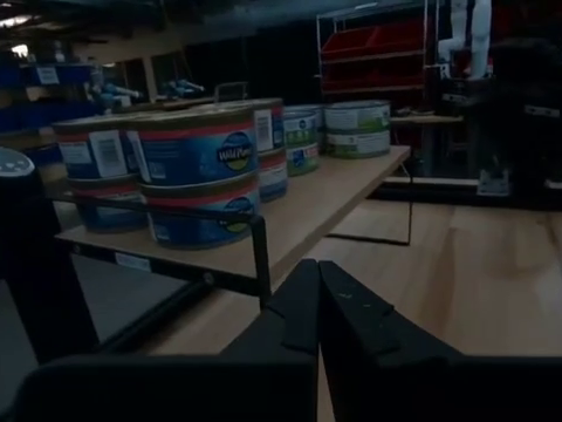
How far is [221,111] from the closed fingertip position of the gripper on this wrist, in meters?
0.15

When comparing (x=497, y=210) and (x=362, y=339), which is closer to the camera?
(x=362, y=339)

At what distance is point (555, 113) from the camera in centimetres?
47.0

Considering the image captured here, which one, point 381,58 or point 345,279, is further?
point 381,58

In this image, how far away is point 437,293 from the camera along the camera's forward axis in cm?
42.9

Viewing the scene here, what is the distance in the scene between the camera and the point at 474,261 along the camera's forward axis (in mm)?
487

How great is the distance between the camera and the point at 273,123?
31.9 centimetres

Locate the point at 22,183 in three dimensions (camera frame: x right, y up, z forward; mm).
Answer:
(-547, 58, 808)

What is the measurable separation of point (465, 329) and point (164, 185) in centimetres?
31.3

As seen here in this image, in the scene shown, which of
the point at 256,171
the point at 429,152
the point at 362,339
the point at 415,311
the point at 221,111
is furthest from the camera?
the point at 429,152

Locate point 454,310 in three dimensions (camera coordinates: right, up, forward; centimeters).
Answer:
(18.4, -10.5, 39.7)

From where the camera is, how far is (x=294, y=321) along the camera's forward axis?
69mm

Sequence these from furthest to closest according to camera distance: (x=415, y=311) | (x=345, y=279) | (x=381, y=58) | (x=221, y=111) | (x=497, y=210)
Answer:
(x=381, y=58) > (x=497, y=210) > (x=415, y=311) > (x=221, y=111) > (x=345, y=279)

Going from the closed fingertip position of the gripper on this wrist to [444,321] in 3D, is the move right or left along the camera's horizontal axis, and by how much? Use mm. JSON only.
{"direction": "right", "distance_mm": 154}

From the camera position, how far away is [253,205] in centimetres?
25.9

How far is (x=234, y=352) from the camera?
5.7 cm

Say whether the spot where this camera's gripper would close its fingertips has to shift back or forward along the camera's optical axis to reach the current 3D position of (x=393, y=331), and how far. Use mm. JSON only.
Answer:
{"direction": "back", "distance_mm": 43}

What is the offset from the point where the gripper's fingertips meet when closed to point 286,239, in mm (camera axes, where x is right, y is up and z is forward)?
(-9, 1, 146)

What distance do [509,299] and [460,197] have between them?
0.33 metres

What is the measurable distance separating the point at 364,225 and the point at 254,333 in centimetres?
59.6

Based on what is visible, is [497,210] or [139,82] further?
[139,82]

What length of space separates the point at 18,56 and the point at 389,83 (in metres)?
3.85

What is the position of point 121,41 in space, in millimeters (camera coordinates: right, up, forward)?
(-1860, 1968, 4434)

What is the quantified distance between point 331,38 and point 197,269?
3.72 m

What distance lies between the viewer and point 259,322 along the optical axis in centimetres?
6.9

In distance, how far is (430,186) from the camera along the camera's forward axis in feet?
2.50

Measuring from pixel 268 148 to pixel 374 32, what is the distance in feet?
11.11
